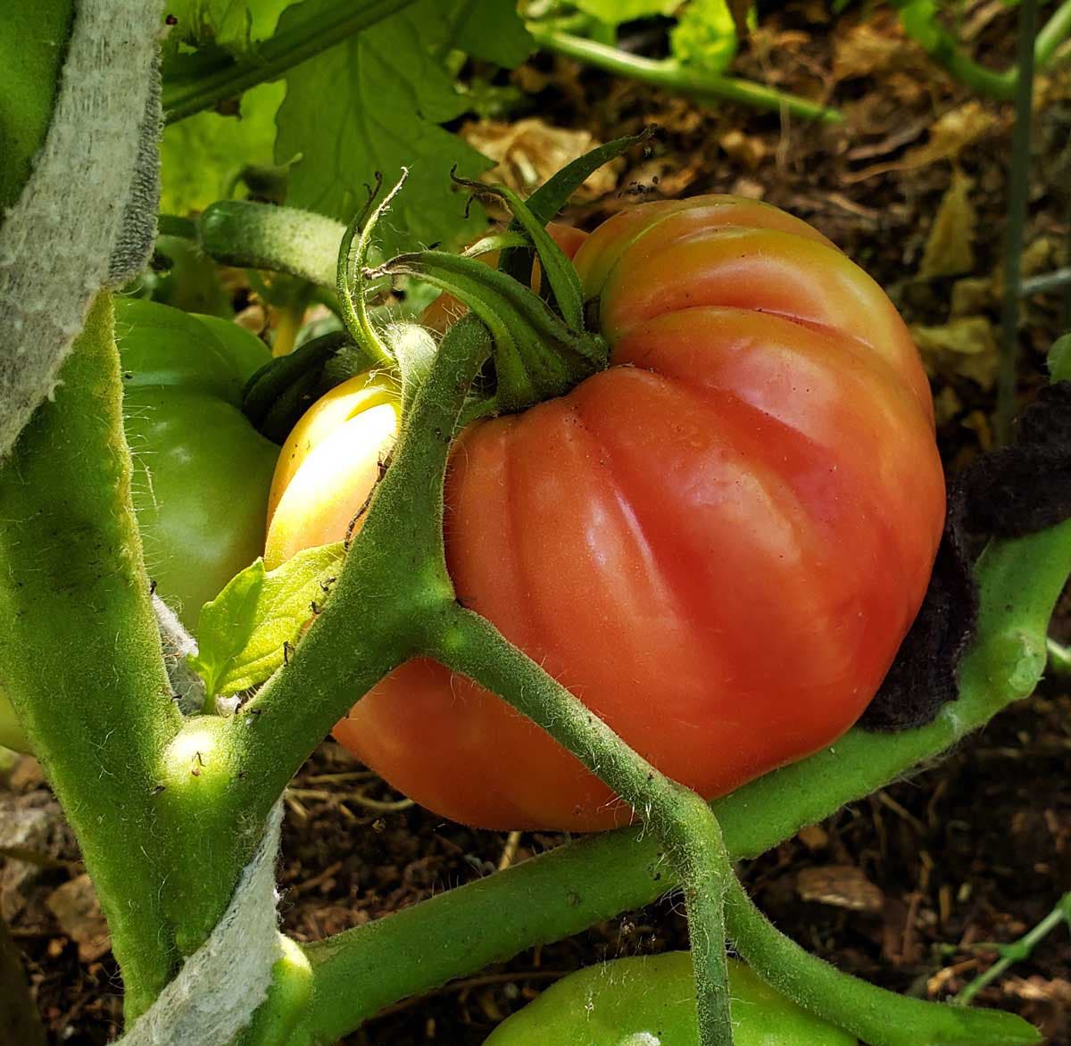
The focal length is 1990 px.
Comparing how far the green unripe tomato located at (x=193, y=450) and the thick green stem located at (x=327, y=656) are from the camera, the farther is the green unripe tomato.
The width of the tomato stem located at (x=678, y=75) is 0.7 centimeters.
In terms of distance to the camera, between the tomato stem located at (x=678, y=75) and the yellow-orange ripening tomato located at (x=679, y=527) the larger belongs to the tomato stem.
For the wood chip located at (x=840, y=888) versus the tomato calyx located at (x=518, y=310), the deeper object is the wood chip.
The true length of the wood chip located at (x=840, y=888), not its pixel size, is 1.6 centimeters.
